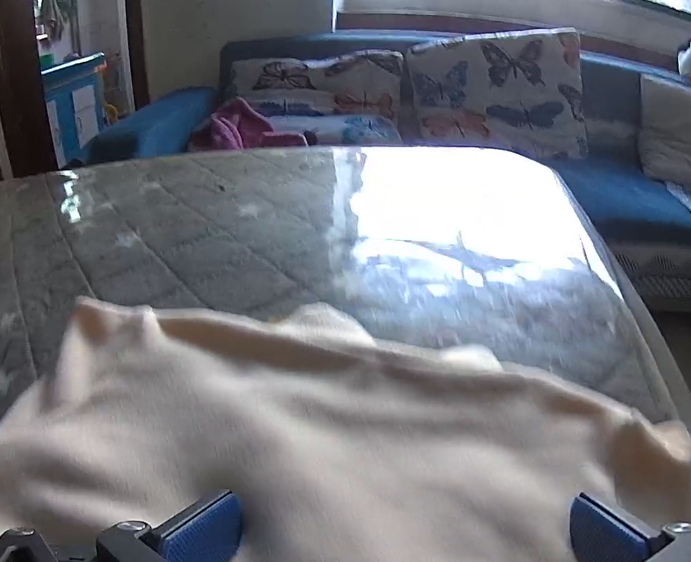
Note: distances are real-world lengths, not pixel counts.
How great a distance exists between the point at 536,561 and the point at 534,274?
216mm

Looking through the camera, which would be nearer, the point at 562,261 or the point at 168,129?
the point at 562,261

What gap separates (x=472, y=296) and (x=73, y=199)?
0.420m

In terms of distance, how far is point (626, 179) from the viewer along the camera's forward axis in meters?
1.474

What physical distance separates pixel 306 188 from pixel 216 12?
173.7 centimetres

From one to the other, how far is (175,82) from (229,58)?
29.7 cm

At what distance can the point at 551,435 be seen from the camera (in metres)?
0.166

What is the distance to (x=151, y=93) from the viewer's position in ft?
6.420

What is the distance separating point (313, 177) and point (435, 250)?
0.175 metres

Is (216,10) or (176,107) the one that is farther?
(216,10)

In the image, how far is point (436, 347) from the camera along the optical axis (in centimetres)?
24.9

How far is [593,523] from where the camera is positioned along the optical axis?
101 millimetres

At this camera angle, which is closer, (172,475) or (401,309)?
(172,475)

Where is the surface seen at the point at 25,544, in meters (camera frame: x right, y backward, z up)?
(-0.059, -0.069, -0.043)

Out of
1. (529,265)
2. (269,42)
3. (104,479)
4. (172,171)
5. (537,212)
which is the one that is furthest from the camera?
(269,42)

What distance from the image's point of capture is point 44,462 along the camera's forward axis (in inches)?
6.13

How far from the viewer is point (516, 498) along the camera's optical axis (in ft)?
0.471

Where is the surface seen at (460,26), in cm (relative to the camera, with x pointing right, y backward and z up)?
(45.6, -200.4, 113.0)

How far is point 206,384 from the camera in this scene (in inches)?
7.55

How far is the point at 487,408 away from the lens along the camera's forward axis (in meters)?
0.179

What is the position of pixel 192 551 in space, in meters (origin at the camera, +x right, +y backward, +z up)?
(-0.035, -0.096, -0.056)

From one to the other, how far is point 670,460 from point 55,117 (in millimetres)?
3375

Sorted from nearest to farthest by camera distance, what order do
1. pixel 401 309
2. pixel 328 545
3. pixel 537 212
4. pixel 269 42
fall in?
1. pixel 328 545
2. pixel 401 309
3. pixel 537 212
4. pixel 269 42
